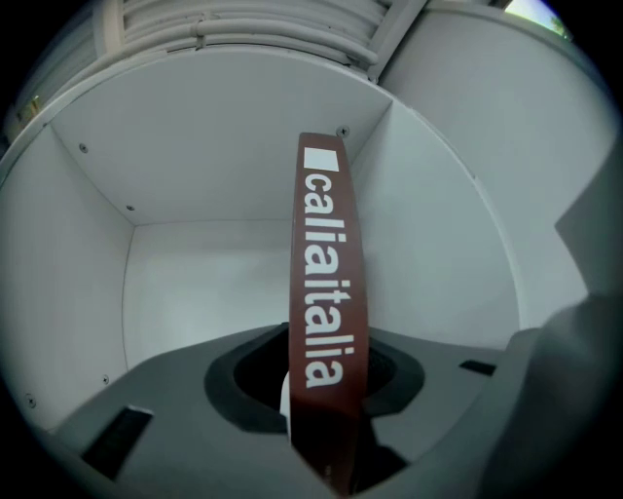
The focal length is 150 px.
est. distance the surface at (x=257, y=235) to the surface at (x=214, y=230):
7.7 cm
the surface at (x=272, y=243) z distance from camera:
25.6 cm
the surface at (x=274, y=258) camera range:
24.7 cm
the surface at (x=282, y=319) → the surface at (x=408, y=224) length:
21.2 cm
closer to camera (the surface at (x=282, y=319) vs the surface at (x=257, y=235)):
The surface at (x=282, y=319)
nearest to cam (the surface at (x=408, y=224)|the surface at (x=214, y=230)):
The surface at (x=408, y=224)
estimated depth of the surface at (x=429, y=292):
9.8 cm
